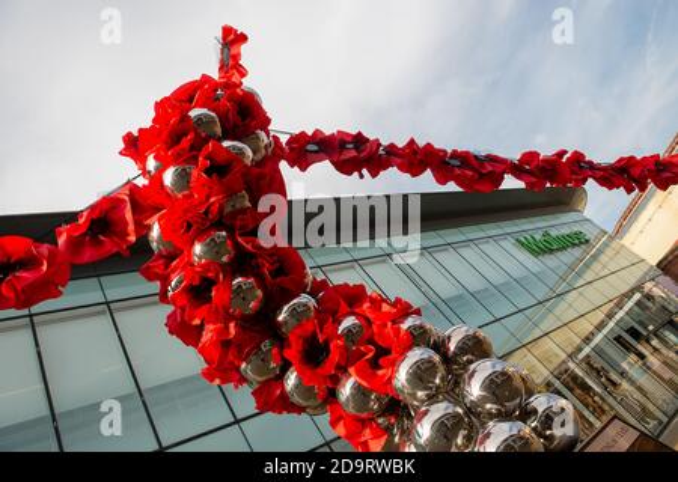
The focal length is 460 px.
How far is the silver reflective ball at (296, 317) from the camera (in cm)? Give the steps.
Opposite edges: (277, 326), (315, 299)
True size ≈ 27.0 cm
Size in the image = √((315 − 277)² + (326 − 299)²) = 47 px
Distance = focal length × true size / size in the image = 460 × 27.0 / 47 = 264.3 cm
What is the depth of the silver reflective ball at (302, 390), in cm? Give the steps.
Opposite edges: (286, 373), (320, 406)
True size ≈ 27.8 cm
Size in the image = √((320 − 286)² + (406 − 373)²) = 47 px
Distance = focal length × true size / size in the image = 460 × 27.8 / 47 = 272.1 cm
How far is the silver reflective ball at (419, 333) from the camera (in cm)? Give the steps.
Opposite edges: (411, 315), (431, 347)
True size ≈ 20.7 cm
Size in the image = √((431 − 411)² + (347 − 315)²) = 38 px
Distance = focal length × true size / size in the image = 460 × 20.7 / 38 = 250.6 cm
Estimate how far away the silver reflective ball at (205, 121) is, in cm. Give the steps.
Opposite edges: (197, 107), (217, 138)
True size ≈ 24.1 cm
Size in the image = √((217 − 197)² + (138 − 107)²) = 37 px
Distance = focal length × true size / size in the image = 460 × 24.1 / 37 = 299.6 cm
